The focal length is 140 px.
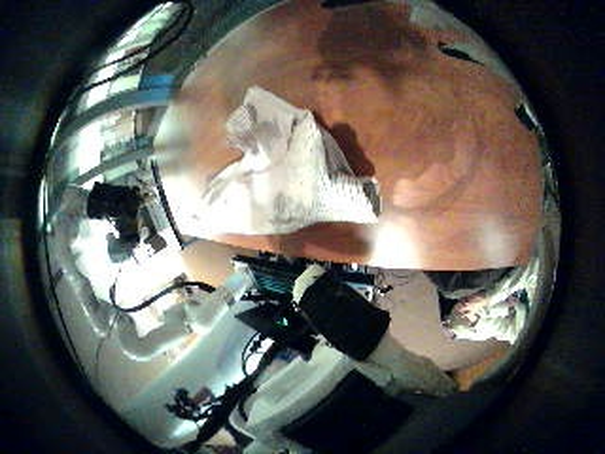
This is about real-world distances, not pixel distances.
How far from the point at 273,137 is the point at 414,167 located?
0.728ft

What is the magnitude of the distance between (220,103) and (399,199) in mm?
433

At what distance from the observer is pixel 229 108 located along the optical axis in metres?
0.247

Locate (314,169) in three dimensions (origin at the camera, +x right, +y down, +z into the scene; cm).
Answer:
(1.9, -6.4, 16.1)

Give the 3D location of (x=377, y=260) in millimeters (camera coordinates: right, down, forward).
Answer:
(147, 68, 240)

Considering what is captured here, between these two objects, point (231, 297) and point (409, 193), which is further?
point (231, 297)

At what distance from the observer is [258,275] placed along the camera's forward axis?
1.863ft

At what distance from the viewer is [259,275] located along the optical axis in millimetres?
560

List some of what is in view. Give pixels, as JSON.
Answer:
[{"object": "table", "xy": [445, 133]}]

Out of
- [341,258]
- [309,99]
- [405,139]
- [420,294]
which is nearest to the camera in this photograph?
[405,139]

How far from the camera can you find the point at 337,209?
0.163 m

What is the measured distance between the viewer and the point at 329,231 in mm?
265

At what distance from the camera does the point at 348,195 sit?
137 millimetres

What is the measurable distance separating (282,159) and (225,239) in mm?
371

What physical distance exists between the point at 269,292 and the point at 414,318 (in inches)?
65.09

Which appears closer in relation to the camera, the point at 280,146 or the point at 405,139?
the point at 405,139

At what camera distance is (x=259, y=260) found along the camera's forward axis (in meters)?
0.576

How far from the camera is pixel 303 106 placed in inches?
7.43
